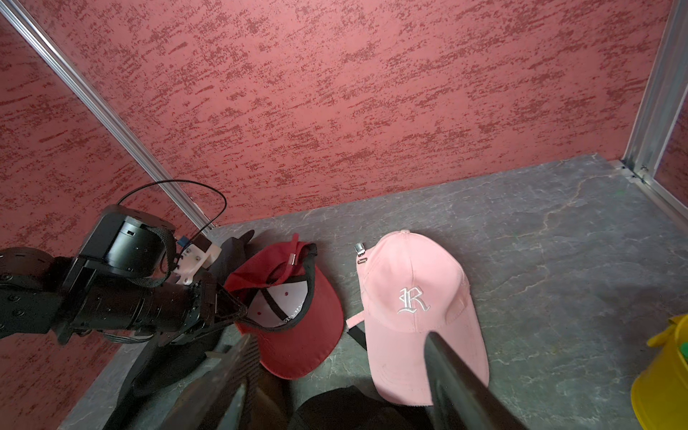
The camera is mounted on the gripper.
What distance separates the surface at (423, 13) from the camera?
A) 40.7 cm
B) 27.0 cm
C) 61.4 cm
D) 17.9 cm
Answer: A
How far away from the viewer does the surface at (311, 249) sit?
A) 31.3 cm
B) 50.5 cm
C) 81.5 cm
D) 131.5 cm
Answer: B
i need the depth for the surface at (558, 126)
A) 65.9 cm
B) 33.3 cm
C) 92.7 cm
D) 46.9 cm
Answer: D
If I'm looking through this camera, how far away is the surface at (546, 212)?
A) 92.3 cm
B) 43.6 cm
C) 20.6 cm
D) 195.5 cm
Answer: B
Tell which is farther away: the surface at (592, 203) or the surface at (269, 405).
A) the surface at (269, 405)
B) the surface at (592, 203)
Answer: B
